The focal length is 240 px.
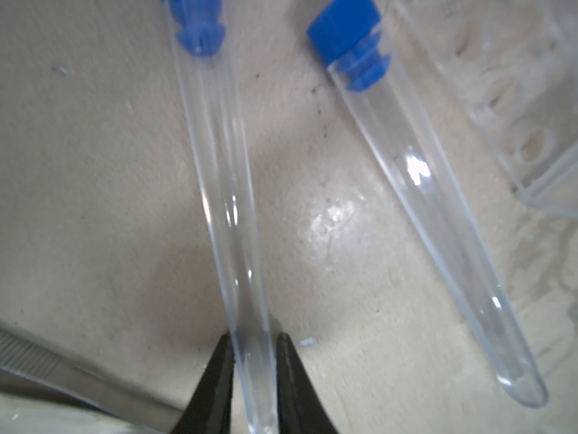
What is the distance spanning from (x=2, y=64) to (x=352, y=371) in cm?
15.6

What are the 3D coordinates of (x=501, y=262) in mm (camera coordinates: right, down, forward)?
(79, 16, 105)

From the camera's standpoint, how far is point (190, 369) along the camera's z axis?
0.317 ft

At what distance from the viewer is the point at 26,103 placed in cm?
5.9

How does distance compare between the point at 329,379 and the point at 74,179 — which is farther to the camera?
the point at 329,379

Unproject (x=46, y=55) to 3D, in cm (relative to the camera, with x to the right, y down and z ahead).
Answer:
(-6.7, -4.2, 5.7)

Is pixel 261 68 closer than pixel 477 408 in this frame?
Yes

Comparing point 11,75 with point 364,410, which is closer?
point 11,75

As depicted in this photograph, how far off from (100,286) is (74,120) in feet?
0.17

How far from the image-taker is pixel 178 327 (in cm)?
9.0

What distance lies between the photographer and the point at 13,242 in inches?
2.73

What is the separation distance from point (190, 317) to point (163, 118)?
2.62 inches

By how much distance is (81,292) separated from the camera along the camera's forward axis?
79 millimetres

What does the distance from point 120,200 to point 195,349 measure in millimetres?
61

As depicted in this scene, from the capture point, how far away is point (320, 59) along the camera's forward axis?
71 mm

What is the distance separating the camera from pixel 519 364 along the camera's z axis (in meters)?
0.12

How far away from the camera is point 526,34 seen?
0.08m
